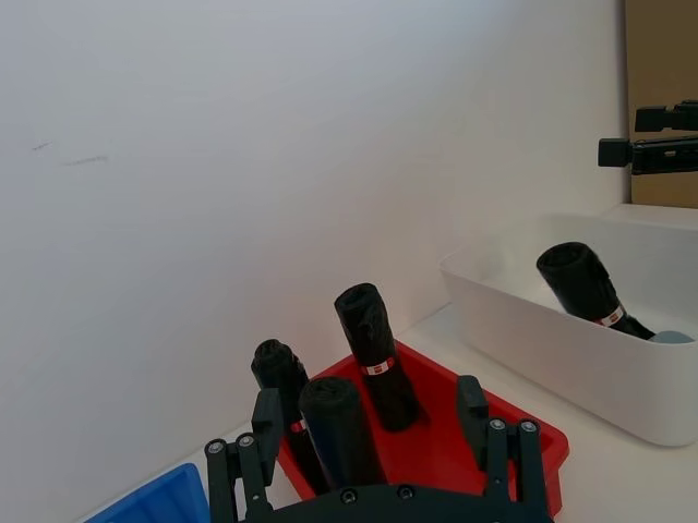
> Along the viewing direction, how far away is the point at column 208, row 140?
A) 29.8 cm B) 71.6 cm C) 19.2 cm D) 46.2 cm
D)
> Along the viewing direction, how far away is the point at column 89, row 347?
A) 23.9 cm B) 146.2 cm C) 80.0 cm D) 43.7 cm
D)
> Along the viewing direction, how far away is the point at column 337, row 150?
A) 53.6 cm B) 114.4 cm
A)
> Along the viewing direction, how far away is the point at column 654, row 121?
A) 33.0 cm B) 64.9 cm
A)
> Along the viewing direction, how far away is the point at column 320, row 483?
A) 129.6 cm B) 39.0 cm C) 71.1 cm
B)
